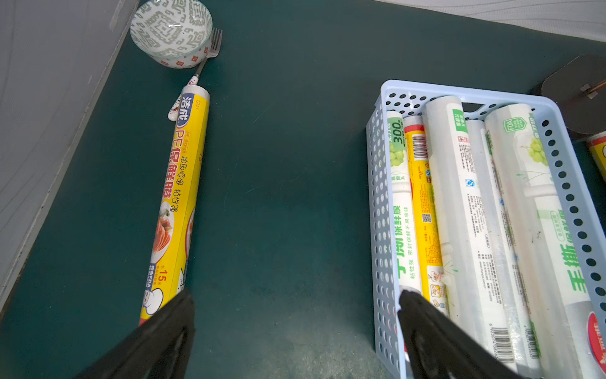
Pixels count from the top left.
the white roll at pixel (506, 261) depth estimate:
10.3 in
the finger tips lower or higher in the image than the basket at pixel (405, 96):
Lower
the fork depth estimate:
13.7 in
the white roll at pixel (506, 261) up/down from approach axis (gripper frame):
Down: 4.4 in
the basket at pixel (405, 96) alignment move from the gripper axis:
Right: 5.9 in and up: 2.1 in
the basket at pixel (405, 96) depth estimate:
11.9 in
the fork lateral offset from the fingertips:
Left: 6.8 in
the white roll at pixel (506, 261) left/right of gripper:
Right
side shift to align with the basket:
Right: 5.9 in
